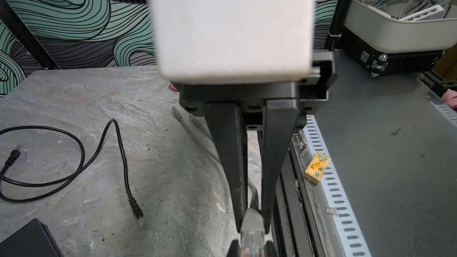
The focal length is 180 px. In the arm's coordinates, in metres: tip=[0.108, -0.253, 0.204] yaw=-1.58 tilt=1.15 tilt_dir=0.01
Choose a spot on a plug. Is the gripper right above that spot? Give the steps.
Plug: pixel (252, 253)
Going straight down, the gripper lands at: (247, 249)
Error right in the picture ≈ 0.003 m
Error up in the picture ≈ -0.004 m
Picture right, in the arm's axes = (cos(yaw), sin(yaw)) = (cos(-1.58), sin(-1.58)) = (-0.009, -1.000)
Picture up, in the arm's axes = (-sin(yaw), cos(yaw)) = (1.000, -0.009)
Move = error right × picture right + error up × picture up = 0.003 × (-0.009, -1.000) + (-0.004) × (1.000, -0.009) = (-0.004, -0.003) m
Target = tip + move = (0.108, -0.253) + (-0.004, -0.003) = (0.104, -0.256) m
Distance to move = √((-0.004)² + (-0.003)²) = 0.005 m
Lined up (within 0.02 m)? 0.005 < 0.02, so yes
